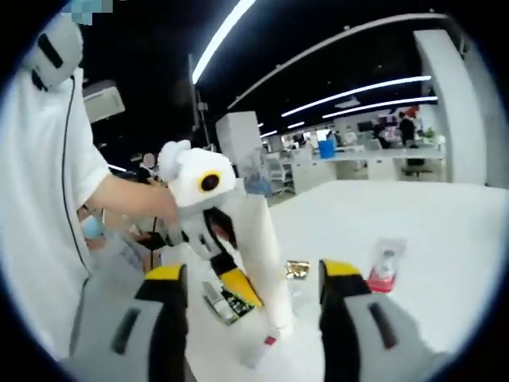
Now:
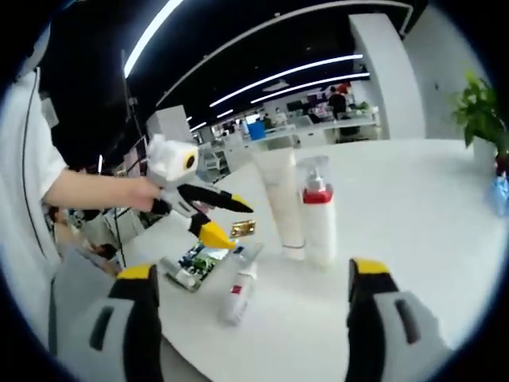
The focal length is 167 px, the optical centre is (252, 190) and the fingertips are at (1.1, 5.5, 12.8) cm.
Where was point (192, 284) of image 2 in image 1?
[228, 317]
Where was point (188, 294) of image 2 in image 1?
[223, 326]
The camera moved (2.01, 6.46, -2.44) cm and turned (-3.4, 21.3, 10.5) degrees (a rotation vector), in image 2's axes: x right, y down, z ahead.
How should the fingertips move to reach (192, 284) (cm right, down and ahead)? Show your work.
In image 1: (228, 317)
Lens distortion: too large to triangulate
Depth by eye: about 24.9 cm
Right of the camera: about -10.8 cm
Down from the camera: about 16.9 cm
From the fingertips = (right, down, depth) - fingertips = (-10.8, 16.9, 24.9) - (1.1, 5.5, 12.8) = (-11.9, 11.4, 12.1) cm
Would the fingertips close on that exact spot? no
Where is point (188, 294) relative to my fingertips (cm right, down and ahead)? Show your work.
In image 1: (223, 326)
Lens distortion: too large to triangulate
Depth by eye: about 24.5 cm
Right of the camera: about -11.7 cm
Down from the camera: about 19.3 cm
From the fingertips = (right, down, depth) - fingertips = (-11.7, 19.3, 24.5) - (1.1, 5.5, 12.8) = (-12.8, 13.8, 11.7) cm
Would the fingertips close on that exact spot? no
